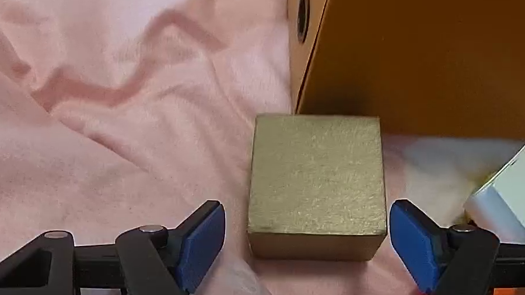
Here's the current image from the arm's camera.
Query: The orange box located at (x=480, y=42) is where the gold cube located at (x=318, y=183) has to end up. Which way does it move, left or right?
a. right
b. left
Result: a.
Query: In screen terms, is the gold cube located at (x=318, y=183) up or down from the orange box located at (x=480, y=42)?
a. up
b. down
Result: b.
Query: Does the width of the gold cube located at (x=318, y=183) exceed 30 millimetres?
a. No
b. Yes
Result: b.
